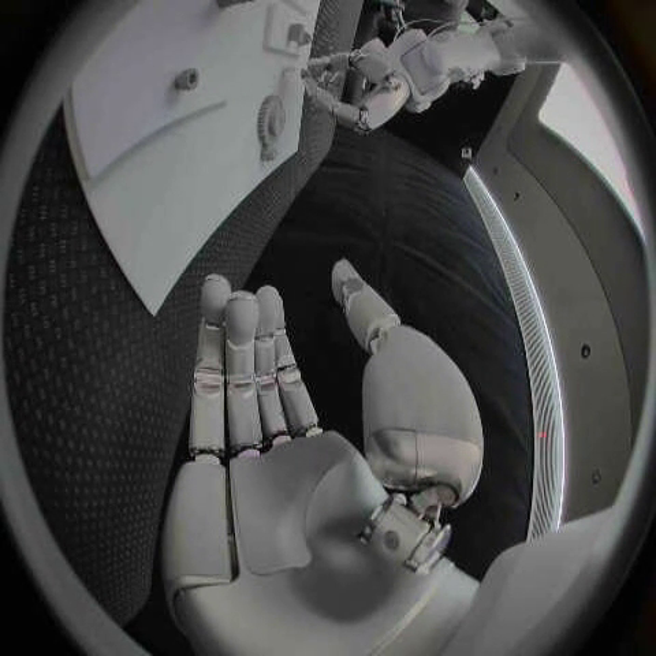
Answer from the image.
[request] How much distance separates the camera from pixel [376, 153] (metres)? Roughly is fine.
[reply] About 1.74 metres from the camera.
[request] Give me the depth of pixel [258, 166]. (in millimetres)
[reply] It's about 224 millimetres away.
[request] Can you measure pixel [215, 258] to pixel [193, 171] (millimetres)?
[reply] Straight line: 104 millimetres.
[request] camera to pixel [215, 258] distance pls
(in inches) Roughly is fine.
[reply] About 8 inches from the camera.
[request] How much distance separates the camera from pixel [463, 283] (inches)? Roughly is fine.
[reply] Close to 43 inches.
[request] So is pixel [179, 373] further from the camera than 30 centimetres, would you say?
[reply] nope
